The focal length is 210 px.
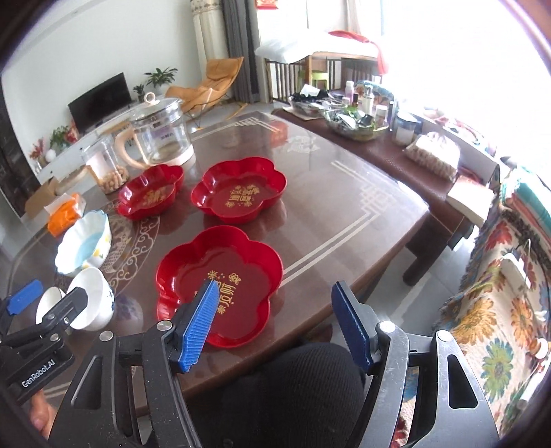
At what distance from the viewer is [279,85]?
2.017 meters

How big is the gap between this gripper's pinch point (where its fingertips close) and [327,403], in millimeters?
145

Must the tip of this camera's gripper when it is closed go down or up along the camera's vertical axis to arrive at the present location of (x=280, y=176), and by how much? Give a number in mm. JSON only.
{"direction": "up", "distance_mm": 135}

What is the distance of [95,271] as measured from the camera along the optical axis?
258 millimetres

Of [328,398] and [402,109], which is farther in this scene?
[402,109]

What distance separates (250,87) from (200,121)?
2.450ft

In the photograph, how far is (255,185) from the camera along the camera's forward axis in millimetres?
431

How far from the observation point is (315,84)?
182.0 cm

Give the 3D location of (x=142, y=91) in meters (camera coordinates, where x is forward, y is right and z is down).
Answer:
(1.947, -1.687, -1.773)

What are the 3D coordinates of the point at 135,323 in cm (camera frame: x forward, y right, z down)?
(25.8, -21.3, 14.8)

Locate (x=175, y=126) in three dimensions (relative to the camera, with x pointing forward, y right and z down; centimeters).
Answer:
(46.8, -25.2, -26.3)

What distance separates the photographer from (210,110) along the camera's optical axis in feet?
7.485

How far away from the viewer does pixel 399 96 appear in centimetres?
64.4

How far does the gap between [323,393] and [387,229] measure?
285mm

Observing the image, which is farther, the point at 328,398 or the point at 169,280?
the point at 169,280

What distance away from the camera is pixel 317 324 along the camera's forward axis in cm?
26.6

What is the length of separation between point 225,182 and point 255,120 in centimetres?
37.9

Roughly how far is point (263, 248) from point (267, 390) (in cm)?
18.5

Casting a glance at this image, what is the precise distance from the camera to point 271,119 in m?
0.688

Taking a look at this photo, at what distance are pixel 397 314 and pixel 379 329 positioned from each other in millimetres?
811

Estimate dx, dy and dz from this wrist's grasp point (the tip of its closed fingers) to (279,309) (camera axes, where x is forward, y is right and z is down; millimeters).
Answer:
(140, 8, 72)

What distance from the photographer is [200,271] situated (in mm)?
306

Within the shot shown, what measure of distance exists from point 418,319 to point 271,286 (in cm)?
74.1

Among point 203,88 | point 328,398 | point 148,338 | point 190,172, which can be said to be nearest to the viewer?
point 148,338

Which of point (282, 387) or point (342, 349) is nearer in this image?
point (282, 387)

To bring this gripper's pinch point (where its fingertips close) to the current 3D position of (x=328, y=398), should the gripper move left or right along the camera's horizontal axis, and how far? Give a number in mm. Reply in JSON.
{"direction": "right", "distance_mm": 54}

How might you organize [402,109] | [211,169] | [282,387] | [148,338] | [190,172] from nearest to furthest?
[148,338]
[282,387]
[211,169]
[190,172]
[402,109]
